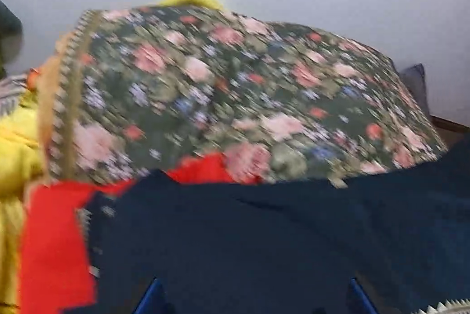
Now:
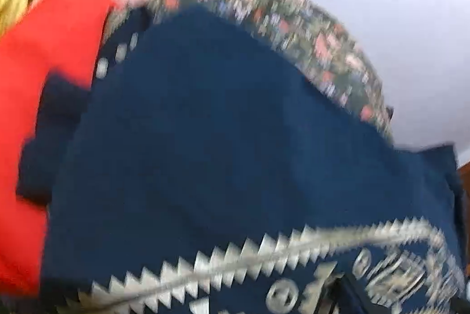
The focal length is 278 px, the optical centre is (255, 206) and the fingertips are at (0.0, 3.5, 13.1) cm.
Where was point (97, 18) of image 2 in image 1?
[71, 222]
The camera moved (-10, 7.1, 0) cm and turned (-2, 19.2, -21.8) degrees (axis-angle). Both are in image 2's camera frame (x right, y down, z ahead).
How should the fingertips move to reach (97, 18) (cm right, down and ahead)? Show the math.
Same point in image 1: (71, 222)
Lens distortion: significant, but it mostly cancels in the depth
Without the rotation = (71, 222) rotated by (2, -19.2, 21.8) degrees = (-95, 99)
Shift in x = -95 − 97 = -192 px
Pixels from centre = -95 − 255 = -350 px
Depth = (focal length × move right − pixels from centre × move ahead) ÷ shift = (278 × (-10) − (-350) × 0) ÷ (-192) = (-2780 − 0) ÷ (-192) = -2780 ÷ (-192) = 14.5 cm
Right of the camera ≈ -11.6 cm
Down from the camera ≈ -13.9 cm
From the fingertips = (right, down, depth) − fingertips = (-11.6, -13.9, 14.5) − (0.0, 3.5, 13.1) = (-11.6, -17.4, 1.4) cm
Between the fingers? no
